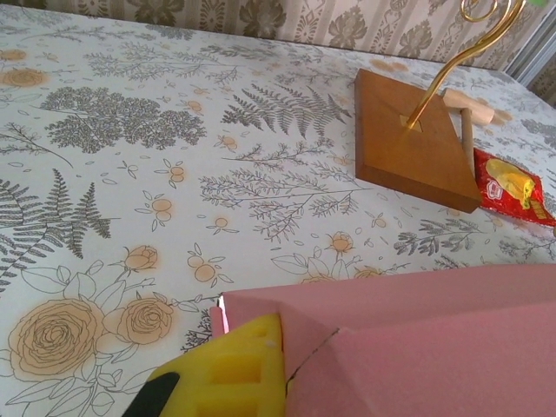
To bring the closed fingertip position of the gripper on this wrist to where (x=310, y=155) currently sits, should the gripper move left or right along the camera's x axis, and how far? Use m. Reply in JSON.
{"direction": "right", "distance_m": 0.026}

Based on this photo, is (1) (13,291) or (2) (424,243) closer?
(1) (13,291)

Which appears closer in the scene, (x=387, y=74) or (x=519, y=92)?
(x=387, y=74)

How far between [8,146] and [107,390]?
7.36 inches

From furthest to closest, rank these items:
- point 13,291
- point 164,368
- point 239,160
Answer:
point 239,160
point 13,291
point 164,368

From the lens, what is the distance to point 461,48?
62.3cm

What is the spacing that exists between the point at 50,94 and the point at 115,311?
21.2cm

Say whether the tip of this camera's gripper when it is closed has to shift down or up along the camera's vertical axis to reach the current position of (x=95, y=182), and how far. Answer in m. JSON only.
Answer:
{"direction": "up", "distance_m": 0.053}

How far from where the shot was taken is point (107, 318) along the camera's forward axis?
0.583 feet

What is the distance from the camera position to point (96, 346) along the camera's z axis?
0.168 meters

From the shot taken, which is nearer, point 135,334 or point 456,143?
point 135,334

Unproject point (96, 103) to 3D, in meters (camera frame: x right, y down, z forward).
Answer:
(-0.159, -0.091, 0.290)

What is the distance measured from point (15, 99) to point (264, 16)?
331mm

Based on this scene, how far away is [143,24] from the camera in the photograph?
41.1 cm

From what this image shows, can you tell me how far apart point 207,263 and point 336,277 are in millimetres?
88

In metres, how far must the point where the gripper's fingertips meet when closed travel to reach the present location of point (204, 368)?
0.029

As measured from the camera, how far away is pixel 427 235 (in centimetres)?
28.8

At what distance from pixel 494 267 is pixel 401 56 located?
46.5cm

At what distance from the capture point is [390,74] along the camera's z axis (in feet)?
1.677

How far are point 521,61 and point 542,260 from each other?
562mm

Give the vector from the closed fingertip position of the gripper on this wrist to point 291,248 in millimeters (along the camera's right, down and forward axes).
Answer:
(6, -6, 147)

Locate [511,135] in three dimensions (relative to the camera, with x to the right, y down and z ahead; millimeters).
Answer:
(327, -104, 476)

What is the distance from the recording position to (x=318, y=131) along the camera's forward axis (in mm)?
352

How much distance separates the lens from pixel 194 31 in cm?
43.5

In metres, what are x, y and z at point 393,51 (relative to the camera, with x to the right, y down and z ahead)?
(0.194, -0.272, 0.582)

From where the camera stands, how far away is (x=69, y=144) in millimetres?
251

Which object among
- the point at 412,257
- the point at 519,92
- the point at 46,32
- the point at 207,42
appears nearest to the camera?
the point at 412,257
